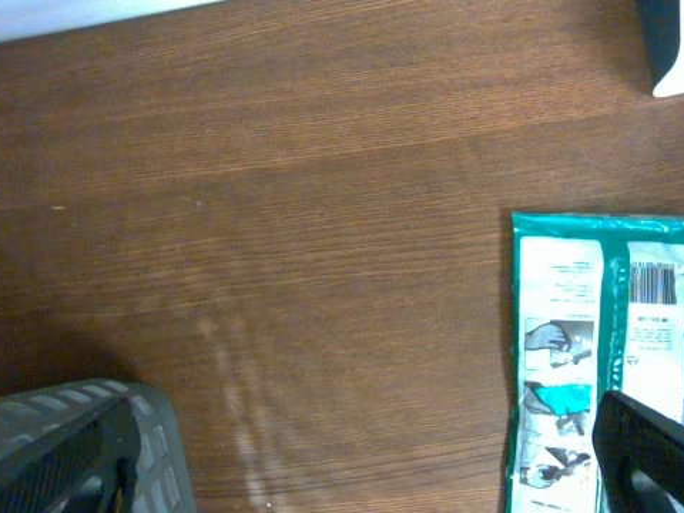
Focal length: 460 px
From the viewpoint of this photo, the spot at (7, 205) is 0.42 meters away.
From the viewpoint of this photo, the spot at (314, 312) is 0.38 meters away.
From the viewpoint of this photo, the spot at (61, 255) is 0.41 meters away.
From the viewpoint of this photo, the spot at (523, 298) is 0.34 meters away.
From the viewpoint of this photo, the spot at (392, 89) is 0.38 meters away.
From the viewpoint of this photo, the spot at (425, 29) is 0.38 meters away.
